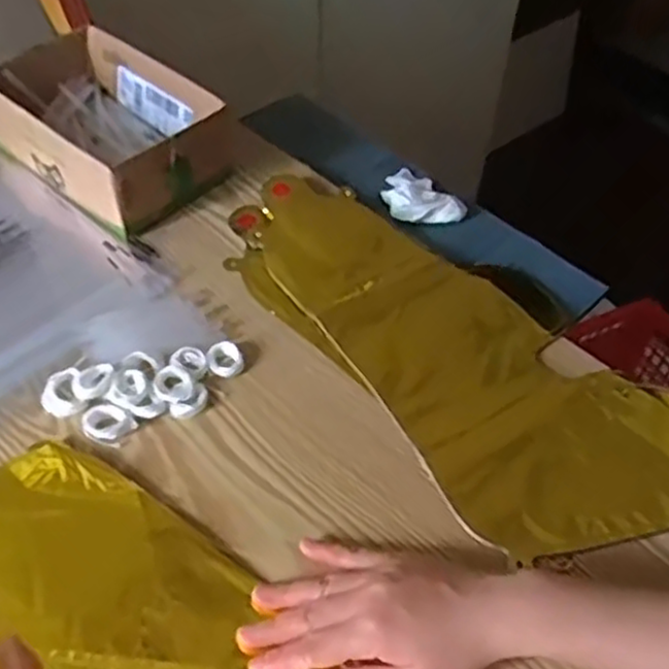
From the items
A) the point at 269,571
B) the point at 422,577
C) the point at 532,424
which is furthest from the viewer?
the point at 532,424

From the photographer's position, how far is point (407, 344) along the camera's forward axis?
1.859ft

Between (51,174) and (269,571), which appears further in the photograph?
(51,174)

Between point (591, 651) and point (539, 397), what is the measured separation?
212 mm

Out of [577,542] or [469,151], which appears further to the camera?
[469,151]

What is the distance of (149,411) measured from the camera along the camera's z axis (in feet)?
1.694

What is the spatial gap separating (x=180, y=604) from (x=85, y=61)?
0.537m

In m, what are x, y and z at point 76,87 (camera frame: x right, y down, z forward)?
(-0.241, -0.232, 0.733)

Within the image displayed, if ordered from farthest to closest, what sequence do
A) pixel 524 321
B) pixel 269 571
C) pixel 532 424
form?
pixel 524 321 → pixel 532 424 → pixel 269 571

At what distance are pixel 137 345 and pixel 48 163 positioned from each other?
20.6cm

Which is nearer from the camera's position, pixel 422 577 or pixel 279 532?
pixel 422 577

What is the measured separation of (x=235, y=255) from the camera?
0.634 metres

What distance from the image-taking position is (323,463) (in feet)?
1.643

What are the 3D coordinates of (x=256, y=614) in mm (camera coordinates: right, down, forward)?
(-45, 163, 427)

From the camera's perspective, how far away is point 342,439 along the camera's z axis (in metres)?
0.513

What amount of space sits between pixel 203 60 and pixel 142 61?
0.399 metres

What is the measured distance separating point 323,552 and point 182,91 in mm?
436

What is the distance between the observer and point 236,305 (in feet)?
1.944

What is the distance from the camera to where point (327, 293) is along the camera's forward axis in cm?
60.0

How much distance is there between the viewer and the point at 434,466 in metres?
0.490

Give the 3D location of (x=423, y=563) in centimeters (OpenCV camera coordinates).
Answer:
(5.1, 13.2, 41.8)

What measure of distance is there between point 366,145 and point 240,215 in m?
0.228

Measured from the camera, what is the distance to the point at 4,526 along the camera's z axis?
462 millimetres
